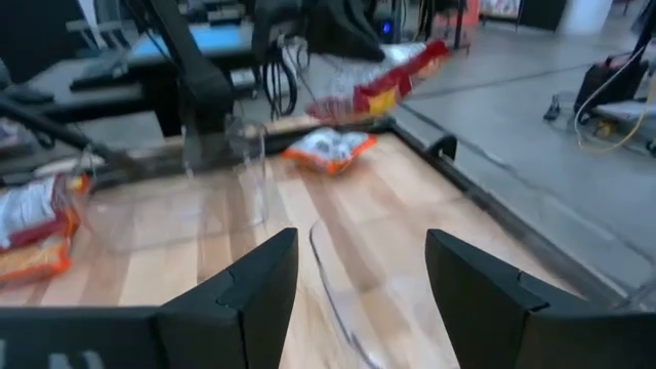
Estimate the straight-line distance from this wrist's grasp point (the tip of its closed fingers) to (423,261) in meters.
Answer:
0.322

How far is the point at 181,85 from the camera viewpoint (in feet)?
1.836

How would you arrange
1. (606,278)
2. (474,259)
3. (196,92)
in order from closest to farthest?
1. (474,259)
2. (606,278)
3. (196,92)

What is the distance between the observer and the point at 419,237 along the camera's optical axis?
44.8 cm

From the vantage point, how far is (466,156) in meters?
2.660

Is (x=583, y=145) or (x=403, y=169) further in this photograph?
(x=583, y=145)

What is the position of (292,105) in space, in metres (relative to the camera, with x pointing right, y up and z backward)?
(-0.183, 0.368, -1.508)

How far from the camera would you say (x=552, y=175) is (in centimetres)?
235.1

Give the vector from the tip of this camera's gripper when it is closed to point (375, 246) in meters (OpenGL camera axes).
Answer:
(0.045, -0.060, -0.330)

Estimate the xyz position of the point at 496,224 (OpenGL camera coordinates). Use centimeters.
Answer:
(22.6, -5.3, -46.0)

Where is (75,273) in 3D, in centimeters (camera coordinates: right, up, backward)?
(-33.5, -11.2, -43.0)

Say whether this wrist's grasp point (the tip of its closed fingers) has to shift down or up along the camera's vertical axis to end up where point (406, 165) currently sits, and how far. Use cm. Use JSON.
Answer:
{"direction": "up", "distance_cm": 5.8}

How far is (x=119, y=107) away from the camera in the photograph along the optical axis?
0.906 m

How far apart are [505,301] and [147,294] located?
429mm

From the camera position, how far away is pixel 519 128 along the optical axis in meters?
3.023

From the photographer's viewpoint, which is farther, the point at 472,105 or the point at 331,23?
the point at 472,105

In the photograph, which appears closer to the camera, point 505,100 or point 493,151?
point 493,151

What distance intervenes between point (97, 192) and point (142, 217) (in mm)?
142

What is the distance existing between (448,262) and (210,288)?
2.37 inches

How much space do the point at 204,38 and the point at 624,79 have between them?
336.6 cm

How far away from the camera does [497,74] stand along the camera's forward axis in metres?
4.410

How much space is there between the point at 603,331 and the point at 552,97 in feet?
13.699

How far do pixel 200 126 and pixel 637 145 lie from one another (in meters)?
3.341

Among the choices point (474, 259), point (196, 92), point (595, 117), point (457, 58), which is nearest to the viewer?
point (474, 259)

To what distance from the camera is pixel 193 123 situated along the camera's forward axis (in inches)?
24.06

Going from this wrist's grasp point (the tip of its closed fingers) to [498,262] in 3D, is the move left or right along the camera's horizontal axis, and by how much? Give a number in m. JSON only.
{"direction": "right", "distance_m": 0.029}

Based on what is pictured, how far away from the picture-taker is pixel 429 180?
56.9cm
